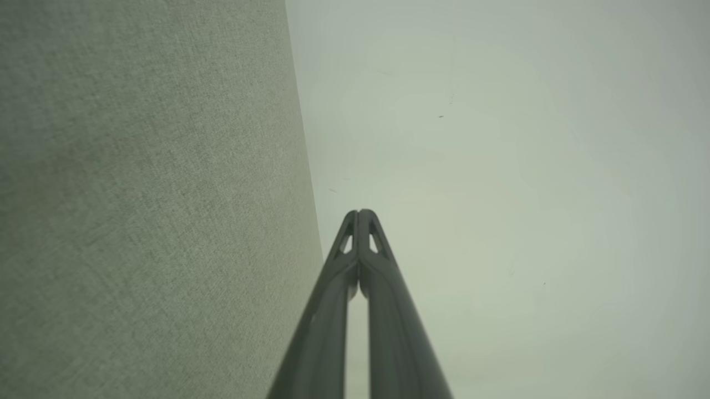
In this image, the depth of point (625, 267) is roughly 602 mm.
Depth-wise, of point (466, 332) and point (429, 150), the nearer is point (429, 150).
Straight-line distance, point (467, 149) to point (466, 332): 490 mm.
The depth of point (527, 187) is 552 mm.
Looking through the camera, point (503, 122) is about 522 mm away.
